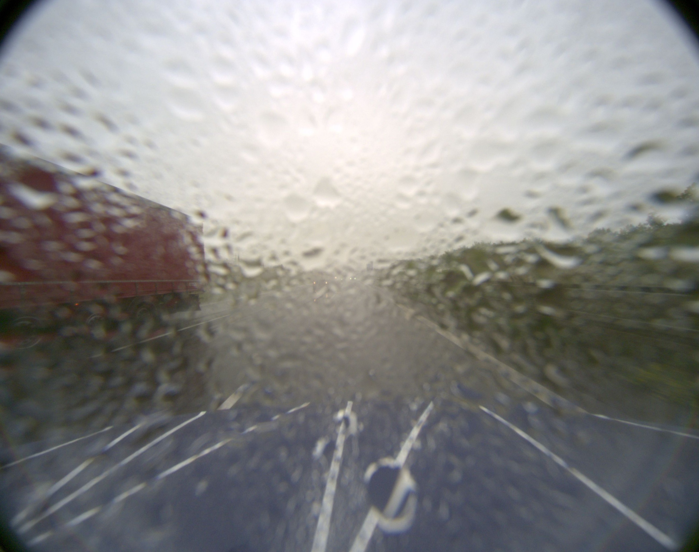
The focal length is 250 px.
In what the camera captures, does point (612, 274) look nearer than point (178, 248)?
No

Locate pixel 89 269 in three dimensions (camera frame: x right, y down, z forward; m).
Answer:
(-6.08, -0.21, 5.72)

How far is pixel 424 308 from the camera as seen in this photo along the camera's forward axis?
39.9 feet

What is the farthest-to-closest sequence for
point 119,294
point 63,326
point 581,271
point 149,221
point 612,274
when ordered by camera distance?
point 581,271 > point 612,274 > point 149,221 > point 119,294 > point 63,326

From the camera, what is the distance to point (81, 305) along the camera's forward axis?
5518mm

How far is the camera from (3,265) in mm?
4307

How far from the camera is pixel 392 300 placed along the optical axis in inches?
624

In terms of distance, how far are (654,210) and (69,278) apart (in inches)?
3682

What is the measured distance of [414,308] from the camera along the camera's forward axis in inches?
464

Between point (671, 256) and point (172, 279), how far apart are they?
1952 inches

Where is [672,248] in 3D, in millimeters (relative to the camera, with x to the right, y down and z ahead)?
(42320, -3923, 32282)

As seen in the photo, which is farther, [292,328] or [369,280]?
[369,280]

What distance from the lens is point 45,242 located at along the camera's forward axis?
490 centimetres

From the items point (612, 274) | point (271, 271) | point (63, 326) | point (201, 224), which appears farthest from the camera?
point (271, 271)

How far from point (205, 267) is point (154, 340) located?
14.2 feet

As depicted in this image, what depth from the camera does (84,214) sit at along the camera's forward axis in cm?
568

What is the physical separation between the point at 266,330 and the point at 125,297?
3.72m

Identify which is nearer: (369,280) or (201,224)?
(201,224)

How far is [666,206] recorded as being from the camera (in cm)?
5623

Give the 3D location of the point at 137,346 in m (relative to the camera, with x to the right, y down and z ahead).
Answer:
(-5.22, 1.65, 5.99)

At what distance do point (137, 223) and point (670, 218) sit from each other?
95188 millimetres

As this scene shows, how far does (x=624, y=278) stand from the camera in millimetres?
25285

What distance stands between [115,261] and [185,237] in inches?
116
